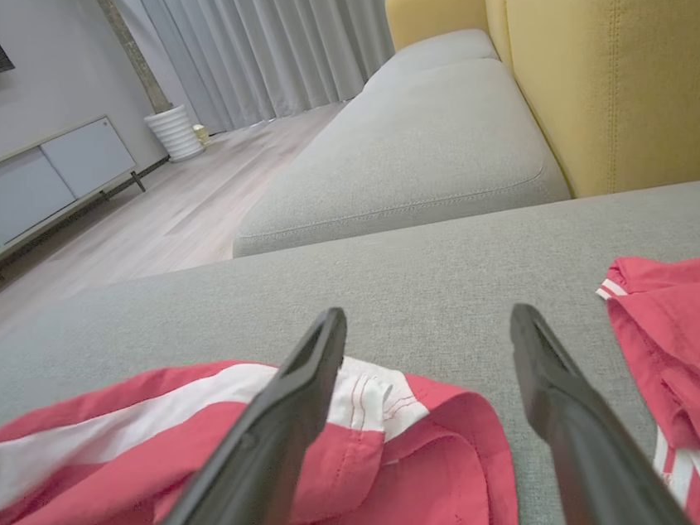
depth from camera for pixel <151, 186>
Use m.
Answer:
3.065 metres
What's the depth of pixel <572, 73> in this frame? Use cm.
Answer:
50.6 centimetres
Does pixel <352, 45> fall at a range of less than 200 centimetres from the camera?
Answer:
no
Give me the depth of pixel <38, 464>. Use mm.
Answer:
231 millimetres
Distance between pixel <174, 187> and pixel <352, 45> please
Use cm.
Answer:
189.0 centimetres
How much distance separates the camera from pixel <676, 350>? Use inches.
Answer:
6.3 inches
